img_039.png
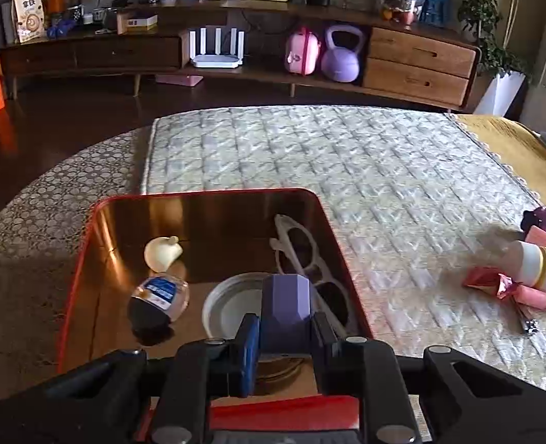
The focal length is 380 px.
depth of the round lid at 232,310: 0.262 meters.
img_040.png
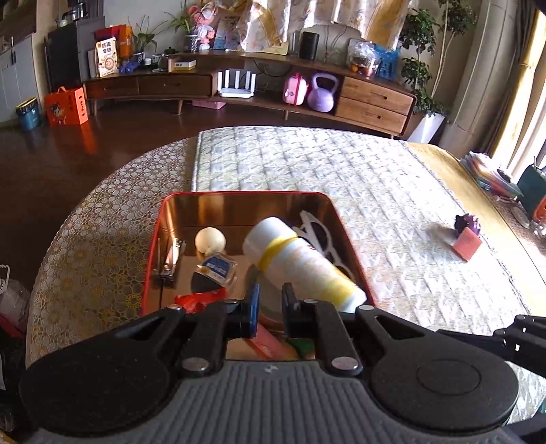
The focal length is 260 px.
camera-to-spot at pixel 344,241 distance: 0.248 meters.
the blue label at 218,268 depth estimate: 0.245 meters.
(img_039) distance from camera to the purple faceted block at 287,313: 0.147 meters.
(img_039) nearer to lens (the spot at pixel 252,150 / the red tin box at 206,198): The red tin box at 206,198.
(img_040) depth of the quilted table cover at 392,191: 0.426 meters.
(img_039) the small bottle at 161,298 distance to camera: 0.269 meters.
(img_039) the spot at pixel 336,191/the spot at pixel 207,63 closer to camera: The spot at pixel 336,191.
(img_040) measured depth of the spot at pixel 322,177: 0.423 meters.
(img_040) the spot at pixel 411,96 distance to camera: 1.348 meters.
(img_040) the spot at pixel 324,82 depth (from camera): 1.471 meters.
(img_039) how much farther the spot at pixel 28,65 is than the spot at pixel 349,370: 1.563 meters.
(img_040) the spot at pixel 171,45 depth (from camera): 1.510 meters.
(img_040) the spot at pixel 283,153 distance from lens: 0.456 meters.
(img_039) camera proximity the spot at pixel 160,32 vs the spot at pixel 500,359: The spot at pixel 500,359.
